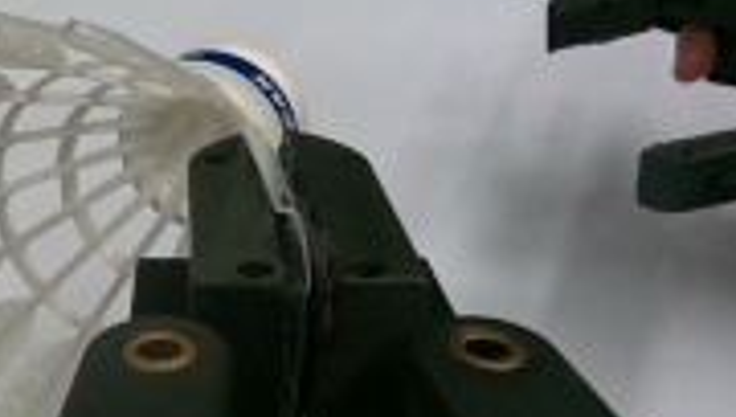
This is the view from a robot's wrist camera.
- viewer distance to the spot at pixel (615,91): 48.9 cm
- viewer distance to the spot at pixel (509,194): 42.1 cm
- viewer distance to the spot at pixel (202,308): 8.0 cm
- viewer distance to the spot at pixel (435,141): 43.5 cm
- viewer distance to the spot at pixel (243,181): 10.5 cm
